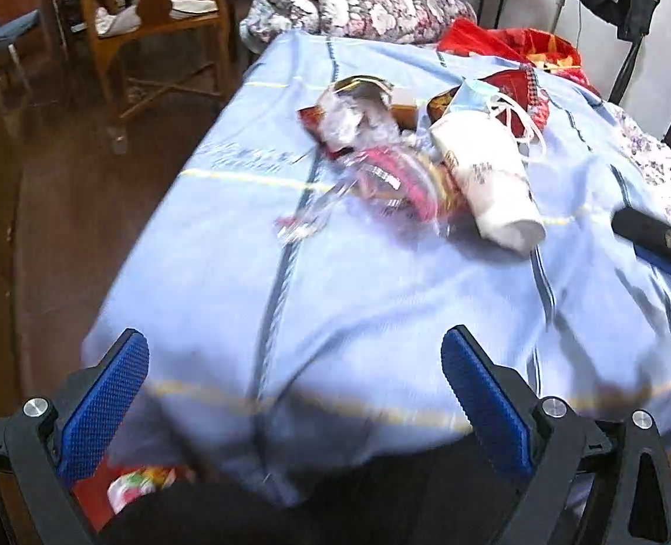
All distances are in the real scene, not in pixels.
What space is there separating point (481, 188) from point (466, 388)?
13.8 centimetres

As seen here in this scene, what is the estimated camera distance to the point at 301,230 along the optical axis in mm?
221

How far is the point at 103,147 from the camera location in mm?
1034

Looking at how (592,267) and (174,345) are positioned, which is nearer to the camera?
(174,345)

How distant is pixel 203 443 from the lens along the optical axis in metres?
0.169

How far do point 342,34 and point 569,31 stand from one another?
39.86 inches

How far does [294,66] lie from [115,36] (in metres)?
0.765

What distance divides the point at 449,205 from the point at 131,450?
0.269 meters

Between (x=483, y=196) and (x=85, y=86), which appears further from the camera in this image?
(x=85, y=86)

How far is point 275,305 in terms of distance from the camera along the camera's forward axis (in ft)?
0.617

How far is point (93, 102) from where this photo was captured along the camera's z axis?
4.033ft

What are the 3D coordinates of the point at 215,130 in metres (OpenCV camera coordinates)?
(-0.102, -0.122, 0.282)

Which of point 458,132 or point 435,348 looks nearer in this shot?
point 435,348

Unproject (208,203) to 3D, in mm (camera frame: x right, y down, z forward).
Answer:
(-85, -45, 228)

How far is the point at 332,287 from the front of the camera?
0.199 m

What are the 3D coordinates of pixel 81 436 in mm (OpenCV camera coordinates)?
(-56, 40, 61)

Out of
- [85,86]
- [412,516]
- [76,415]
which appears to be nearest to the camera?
[76,415]

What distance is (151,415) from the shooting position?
0.569ft

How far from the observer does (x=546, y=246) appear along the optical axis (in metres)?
0.232

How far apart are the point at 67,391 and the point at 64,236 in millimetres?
994

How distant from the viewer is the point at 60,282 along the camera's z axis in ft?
2.320

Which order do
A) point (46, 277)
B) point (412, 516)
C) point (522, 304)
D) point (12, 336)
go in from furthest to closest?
1. point (46, 277)
2. point (12, 336)
3. point (522, 304)
4. point (412, 516)

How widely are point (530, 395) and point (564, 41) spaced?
1.189 m
